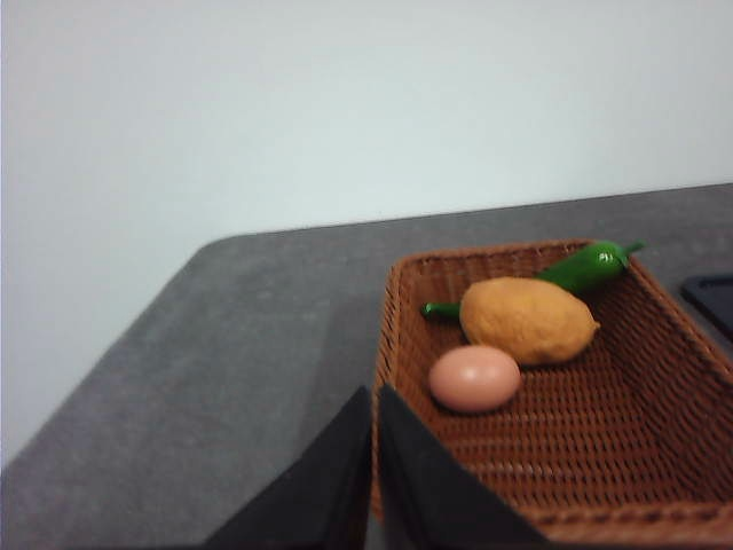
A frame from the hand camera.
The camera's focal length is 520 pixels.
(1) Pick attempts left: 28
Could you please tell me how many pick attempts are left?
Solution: 28 pick attempts
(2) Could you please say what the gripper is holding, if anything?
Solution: Nothing
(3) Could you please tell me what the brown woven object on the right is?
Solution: A basket
(4) Tell me the distance from the viewpoint to the point at [401, 410]. Measure in centimetres. No need to be exact. Reply in plain English.
Solution: It's 11 centimeters away.
(5) So how far away from us is the wicker basket at [641, 460] in this picture? Measure in centimetres. No need to be exact. Reply in plain English.
Solution: About 30 centimeters from the camera.
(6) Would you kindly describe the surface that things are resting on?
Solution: A flat grey surface
